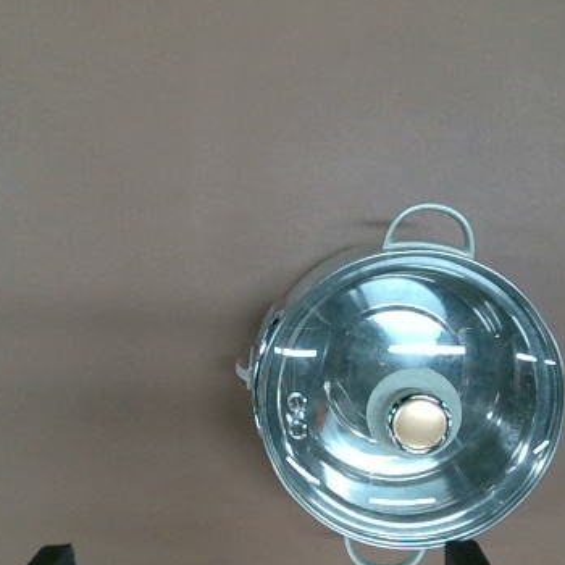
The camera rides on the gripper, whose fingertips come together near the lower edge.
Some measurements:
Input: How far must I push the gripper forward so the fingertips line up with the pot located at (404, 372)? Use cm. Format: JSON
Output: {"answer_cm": 29.3}
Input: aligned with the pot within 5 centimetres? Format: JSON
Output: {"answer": false}
